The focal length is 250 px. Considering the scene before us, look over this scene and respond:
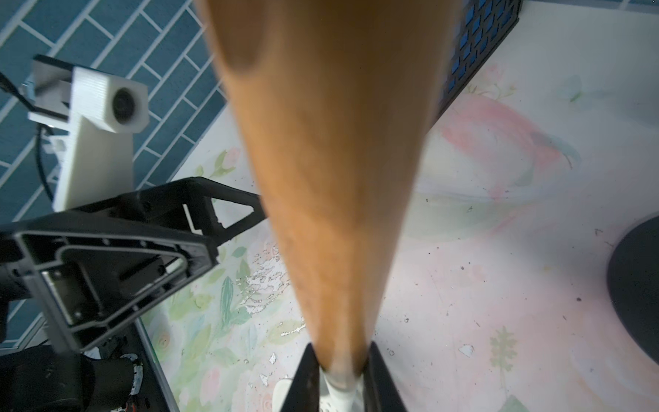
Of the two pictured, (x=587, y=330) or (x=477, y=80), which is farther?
(x=477, y=80)

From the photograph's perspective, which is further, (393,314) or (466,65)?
(466,65)

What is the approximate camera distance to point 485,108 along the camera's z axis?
31.2cm

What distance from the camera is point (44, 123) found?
0.153 metres

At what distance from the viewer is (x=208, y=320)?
37.3cm

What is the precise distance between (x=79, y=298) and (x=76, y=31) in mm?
472

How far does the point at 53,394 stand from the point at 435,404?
0.417 meters

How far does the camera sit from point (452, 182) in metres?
0.298

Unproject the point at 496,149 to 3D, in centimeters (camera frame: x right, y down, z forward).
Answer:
(19.8, -6.2, 29.0)

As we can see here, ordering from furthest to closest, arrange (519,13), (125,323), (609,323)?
(519,13) > (609,323) > (125,323)

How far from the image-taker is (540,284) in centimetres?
23.3

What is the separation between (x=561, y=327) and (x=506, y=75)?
0.906 ft

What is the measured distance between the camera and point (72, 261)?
11.9 centimetres

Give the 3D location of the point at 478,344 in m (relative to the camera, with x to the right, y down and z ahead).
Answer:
(0.145, 0.125, 0.237)

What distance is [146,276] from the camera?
128 mm

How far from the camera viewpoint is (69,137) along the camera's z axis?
0.145 meters

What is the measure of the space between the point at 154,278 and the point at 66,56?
18.88 inches

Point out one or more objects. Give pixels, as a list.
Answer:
- skimmer (323, 172)
